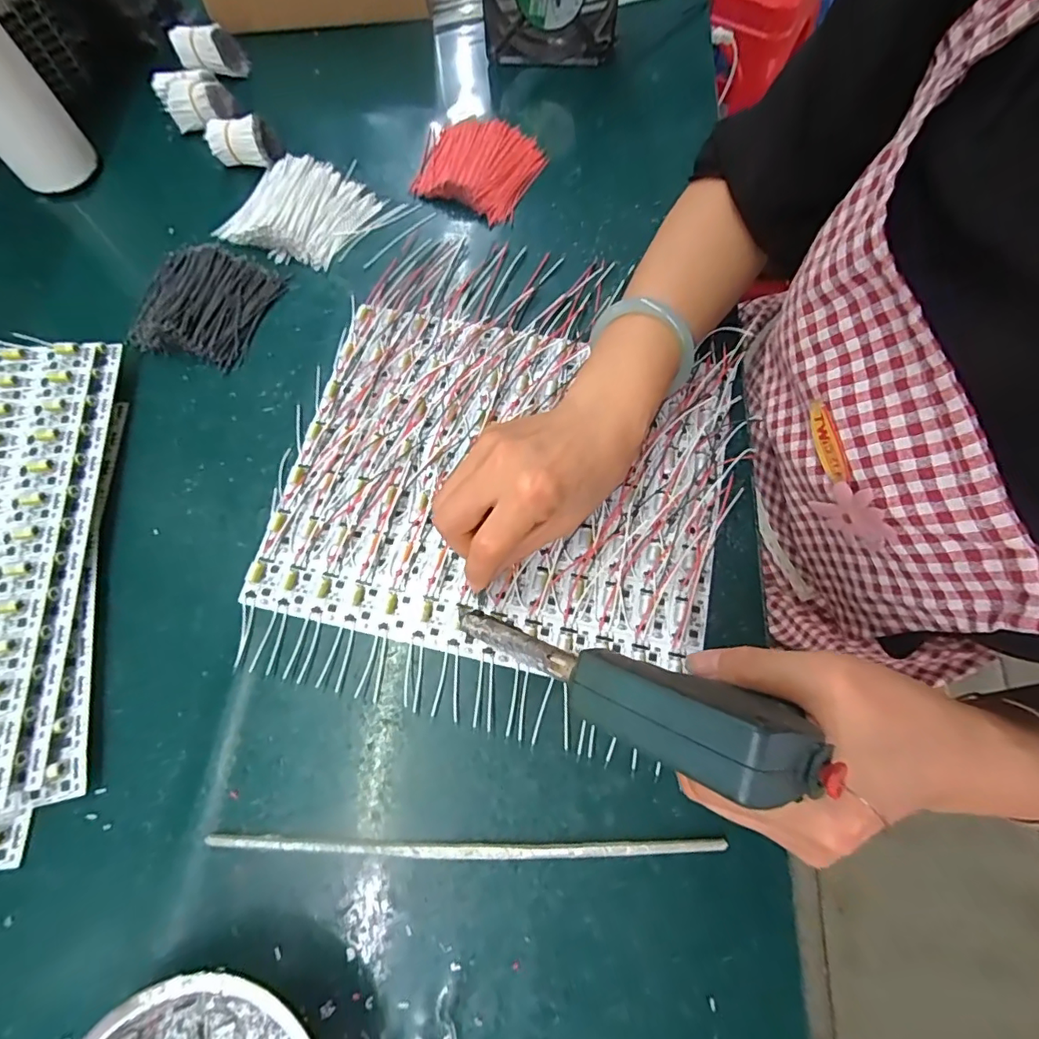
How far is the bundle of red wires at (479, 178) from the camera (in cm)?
44.7
